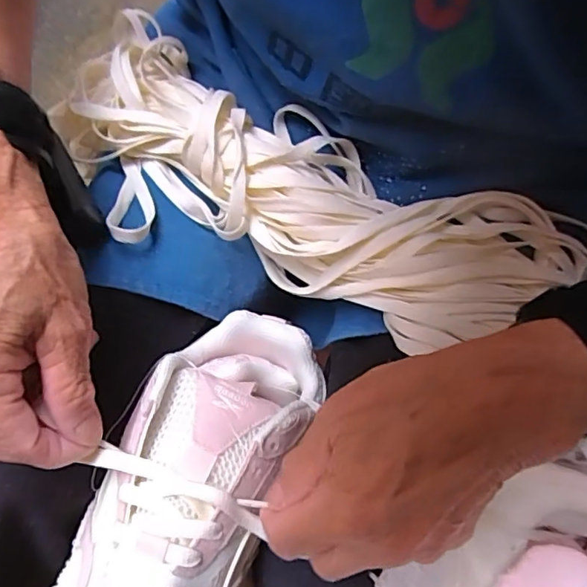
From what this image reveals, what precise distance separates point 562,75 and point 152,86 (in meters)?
0.22

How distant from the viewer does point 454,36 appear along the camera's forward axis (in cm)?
27.1

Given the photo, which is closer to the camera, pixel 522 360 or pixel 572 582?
pixel 522 360

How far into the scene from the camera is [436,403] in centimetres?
20.1

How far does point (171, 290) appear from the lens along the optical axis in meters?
0.32

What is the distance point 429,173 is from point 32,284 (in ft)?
0.76

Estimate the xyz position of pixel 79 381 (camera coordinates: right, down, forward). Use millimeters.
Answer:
(-96, 40, 240)

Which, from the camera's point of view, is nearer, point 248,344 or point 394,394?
point 394,394

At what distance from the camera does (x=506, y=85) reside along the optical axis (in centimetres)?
28.1

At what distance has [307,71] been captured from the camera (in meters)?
0.31

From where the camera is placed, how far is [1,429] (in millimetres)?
219

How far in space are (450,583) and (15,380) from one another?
0.23 meters

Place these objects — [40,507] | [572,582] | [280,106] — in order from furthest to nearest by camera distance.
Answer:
[280,106] → [40,507] → [572,582]

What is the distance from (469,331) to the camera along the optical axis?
0.29 m

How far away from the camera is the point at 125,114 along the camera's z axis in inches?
13.15

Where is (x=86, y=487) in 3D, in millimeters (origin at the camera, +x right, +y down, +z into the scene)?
(-120, 113, 304)

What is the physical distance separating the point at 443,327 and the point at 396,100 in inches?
4.78

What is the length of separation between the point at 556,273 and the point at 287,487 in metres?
0.19

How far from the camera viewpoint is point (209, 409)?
0.910 feet

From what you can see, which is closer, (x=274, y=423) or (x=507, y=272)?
(x=274, y=423)

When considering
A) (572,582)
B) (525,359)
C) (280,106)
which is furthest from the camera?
(280,106)

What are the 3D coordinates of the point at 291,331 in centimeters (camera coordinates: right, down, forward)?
(-0.1, 2.4, 33.0)

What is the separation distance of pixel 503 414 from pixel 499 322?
0.327ft
